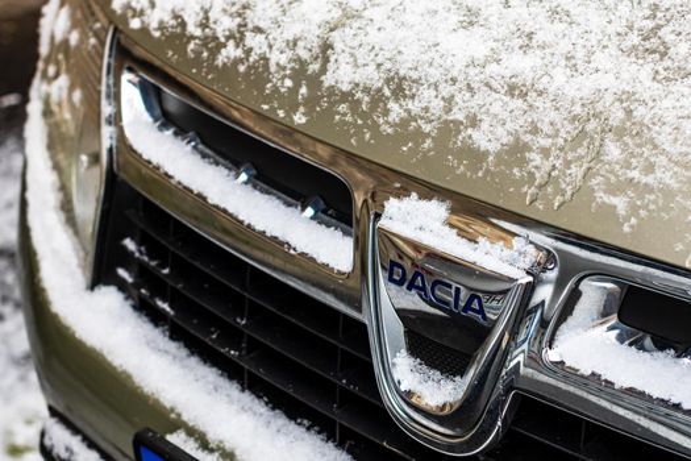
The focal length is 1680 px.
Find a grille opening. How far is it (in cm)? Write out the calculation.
Pixel: (261, 158)
Opposite edges: (158, 98), (352, 210)
Size in pixels = √((352 - 158)² + (210 - 98)²) = 224 px
Real size ≈ 15.8 cm
Depth = focal length · real size / size in pixels = 1680 · 15.8 / 224 = 118.5 cm
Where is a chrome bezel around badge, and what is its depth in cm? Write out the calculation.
Pixel: (482, 369)
Opposite edges: (377, 219), (477, 451)
Size in pixels = √((477 - 377)² + (451 - 219)²) = 253 px
Real size ≈ 16.2 cm
Depth = focal length · real size / size in pixels = 1680 · 16.2 / 253 = 107.6 cm
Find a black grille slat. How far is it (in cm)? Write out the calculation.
Pixel: (258, 291)
Opposite edges: (127, 215), (369, 352)
Size in pixels = √((369 - 127)² + (352 - 215)²) = 278 px
Real size ≈ 19.7 cm
Depth = focal length · real size / size in pixels = 1680 · 19.7 / 278 = 119.1 cm
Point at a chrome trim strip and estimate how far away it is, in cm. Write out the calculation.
Pixel: (105, 142)
Opposite edges: (92, 279), (113, 27)
Size in pixels = √((113 - 92)² + (279 - 27)²) = 253 px
Real size ≈ 19.4 cm
Depth = focal length · real size / size in pixels = 1680 · 19.4 / 253 = 128.8 cm
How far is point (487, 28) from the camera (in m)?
1.084
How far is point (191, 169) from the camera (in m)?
1.216
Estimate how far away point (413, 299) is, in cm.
107.7
